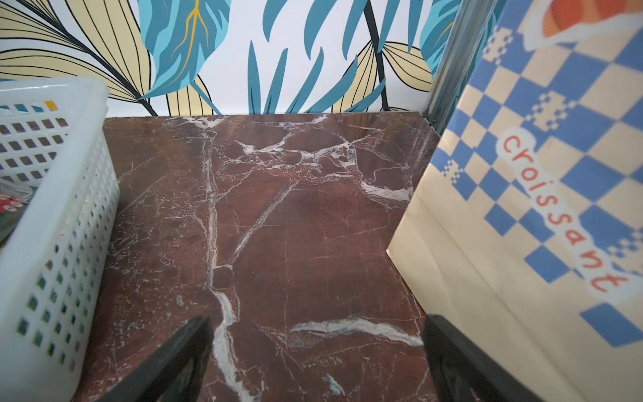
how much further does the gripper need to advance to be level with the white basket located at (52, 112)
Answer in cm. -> 15.4 centimetres.
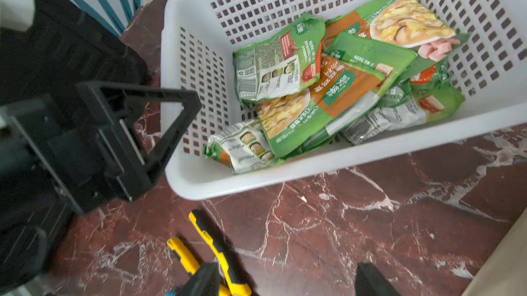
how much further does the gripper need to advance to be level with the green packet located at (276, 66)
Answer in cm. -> 27.5 centimetres.
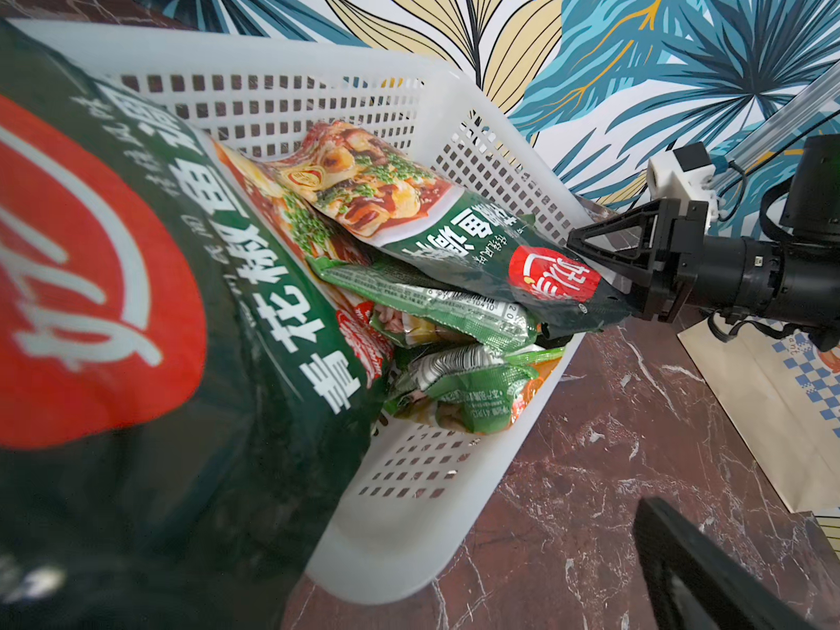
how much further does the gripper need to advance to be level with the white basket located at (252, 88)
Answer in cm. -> 19.4 centimetres.
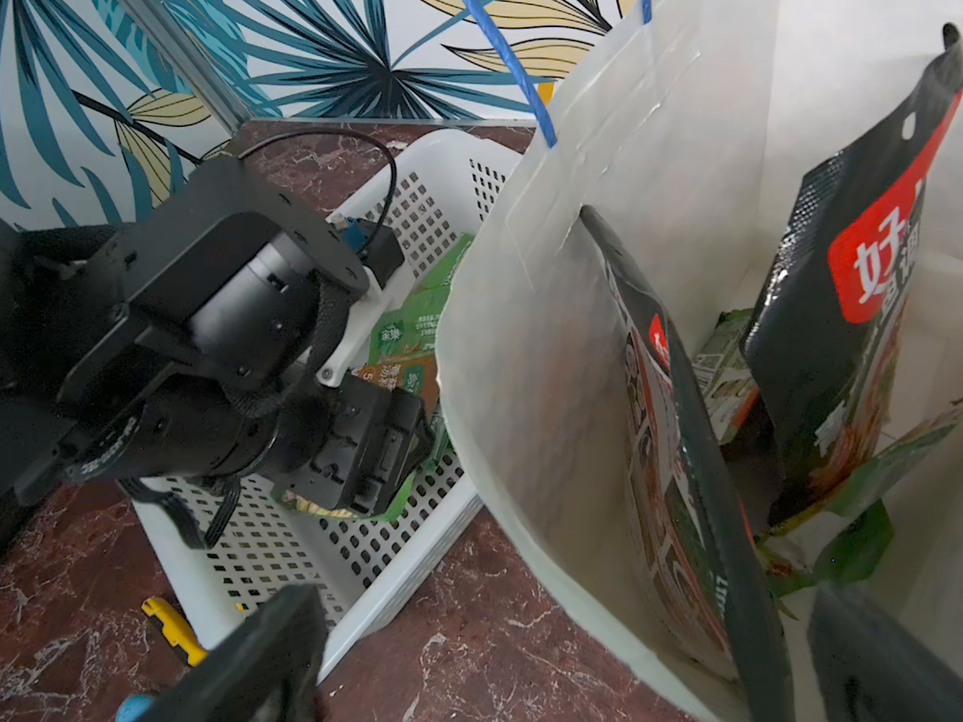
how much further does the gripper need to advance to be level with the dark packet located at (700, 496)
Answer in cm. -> 4.6 centimetres.
